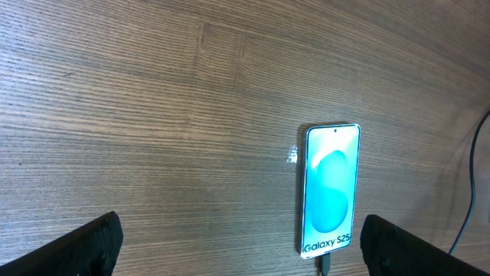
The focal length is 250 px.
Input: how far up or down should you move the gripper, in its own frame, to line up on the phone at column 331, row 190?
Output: Down 9.5 cm
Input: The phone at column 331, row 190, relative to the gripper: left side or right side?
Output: Right
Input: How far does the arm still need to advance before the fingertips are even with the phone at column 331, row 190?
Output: 14.5 cm
